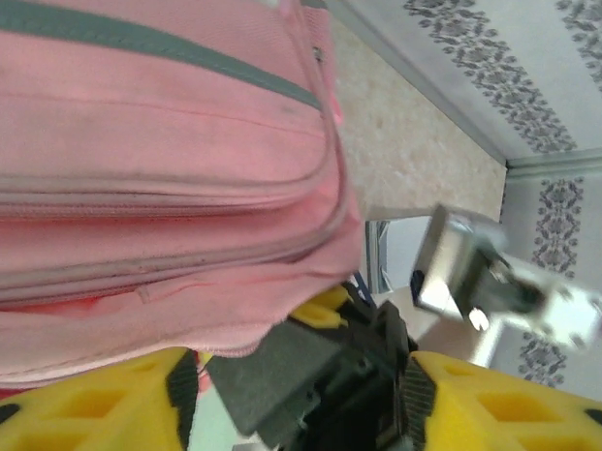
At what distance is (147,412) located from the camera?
0.223 feet

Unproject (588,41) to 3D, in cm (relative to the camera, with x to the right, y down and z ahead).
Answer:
(34.1, -21.9, 45.3)

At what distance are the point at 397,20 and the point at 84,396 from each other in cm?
53.2

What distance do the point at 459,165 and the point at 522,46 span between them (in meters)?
0.189

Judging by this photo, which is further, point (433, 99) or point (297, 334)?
point (433, 99)

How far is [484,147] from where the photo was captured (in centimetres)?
68.0

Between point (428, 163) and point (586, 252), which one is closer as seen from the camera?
point (428, 163)

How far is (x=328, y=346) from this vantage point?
136mm

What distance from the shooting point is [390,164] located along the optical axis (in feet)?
1.647

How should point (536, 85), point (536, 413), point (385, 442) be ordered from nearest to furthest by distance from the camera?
point (536, 413), point (385, 442), point (536, 85)

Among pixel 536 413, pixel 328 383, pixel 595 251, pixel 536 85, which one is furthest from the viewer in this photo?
pixel 595 251

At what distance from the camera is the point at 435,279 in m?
0.141

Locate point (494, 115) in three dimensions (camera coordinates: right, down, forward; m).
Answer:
(0.326, -0.185, 0.641)

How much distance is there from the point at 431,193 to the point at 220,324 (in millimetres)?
495

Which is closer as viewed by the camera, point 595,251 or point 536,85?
point 536,85

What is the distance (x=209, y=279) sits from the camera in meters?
0.136

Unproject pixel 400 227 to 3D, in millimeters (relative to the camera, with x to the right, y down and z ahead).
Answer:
(130, 3, 496)

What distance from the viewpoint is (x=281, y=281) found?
152 millimetres

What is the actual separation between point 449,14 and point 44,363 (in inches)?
20.57

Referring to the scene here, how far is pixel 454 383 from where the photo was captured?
0.238ft

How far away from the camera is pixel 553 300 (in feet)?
0.411

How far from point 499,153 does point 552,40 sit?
286 mm

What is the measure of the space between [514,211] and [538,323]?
28.88 inches
